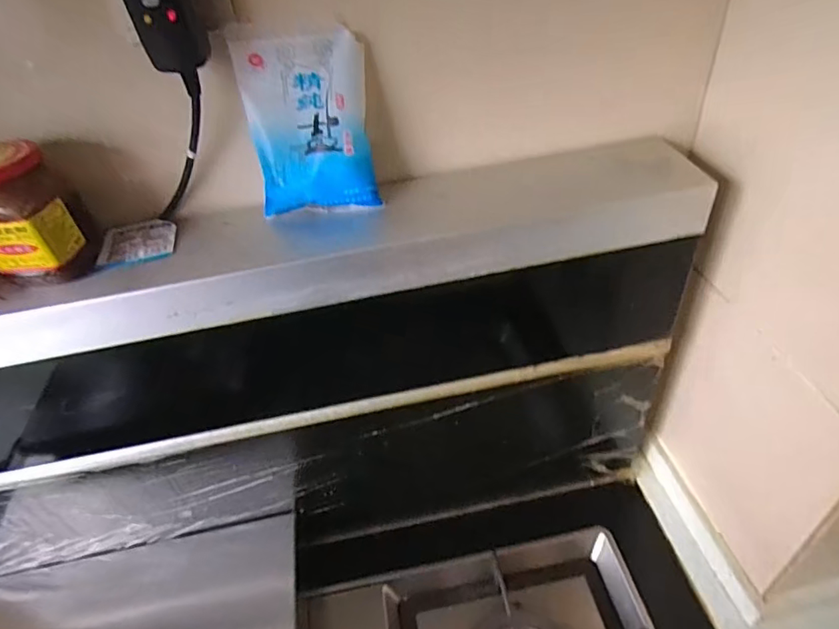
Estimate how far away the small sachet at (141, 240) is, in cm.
49.7
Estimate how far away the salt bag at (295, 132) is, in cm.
46.8
